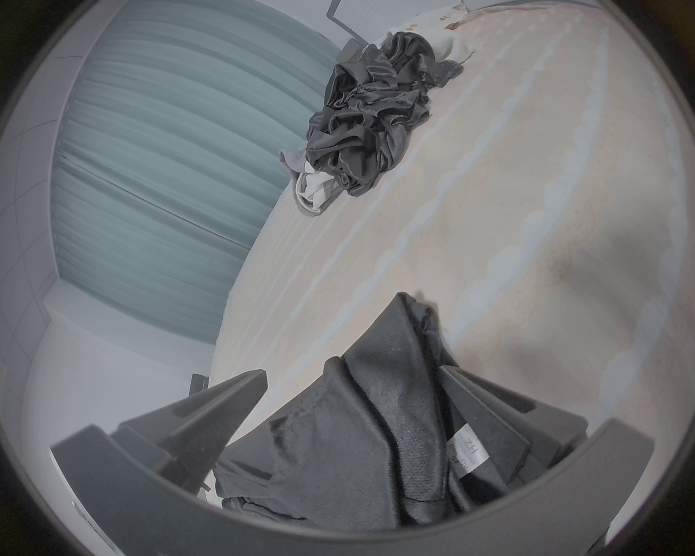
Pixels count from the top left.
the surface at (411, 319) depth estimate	108 millimeters.
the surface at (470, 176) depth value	117 millimeters.
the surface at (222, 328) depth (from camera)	1000 millimeters.
